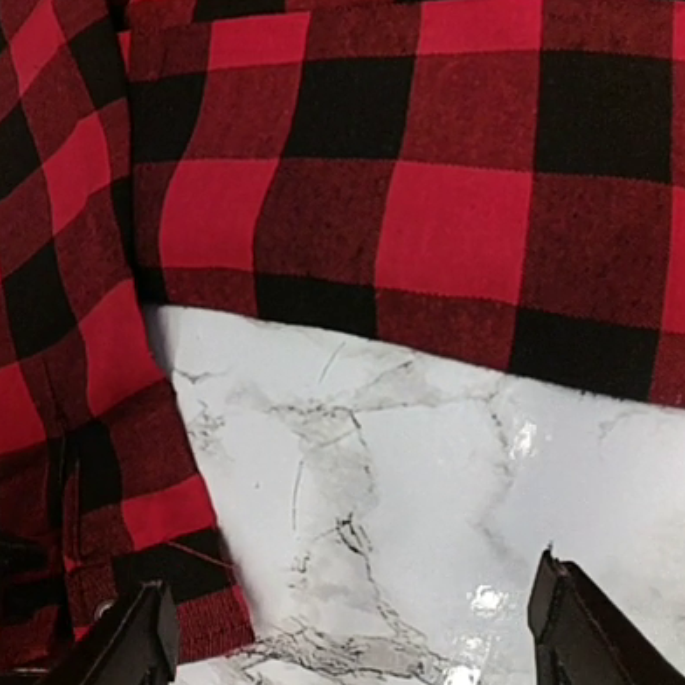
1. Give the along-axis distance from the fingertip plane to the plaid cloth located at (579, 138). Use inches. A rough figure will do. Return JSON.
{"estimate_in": 4}
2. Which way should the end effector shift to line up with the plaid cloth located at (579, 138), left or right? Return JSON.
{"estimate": "right"}
